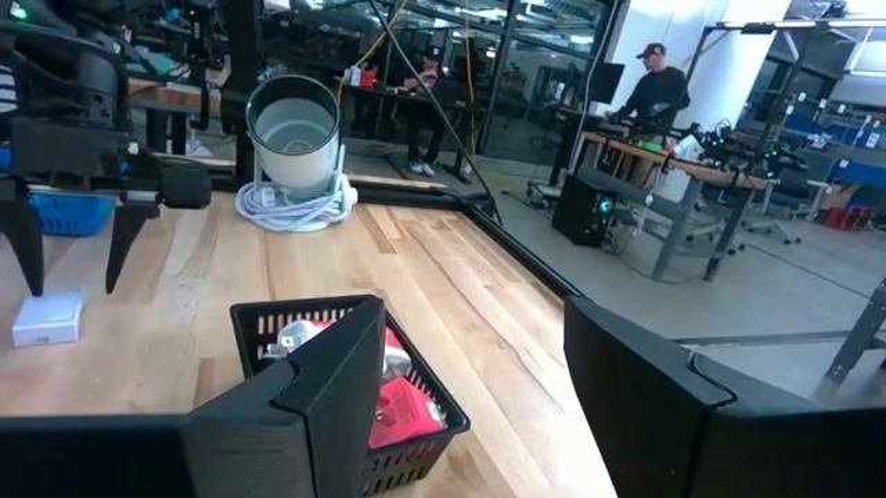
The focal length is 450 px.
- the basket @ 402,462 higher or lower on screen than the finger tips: lower
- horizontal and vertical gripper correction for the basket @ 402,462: 1 inch to the left, 6 inches down
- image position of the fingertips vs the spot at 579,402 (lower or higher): higher
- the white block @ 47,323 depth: 13 inches
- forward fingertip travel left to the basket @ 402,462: 4 inches
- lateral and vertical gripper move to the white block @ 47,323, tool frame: 12 inches to the left and 4 inches down
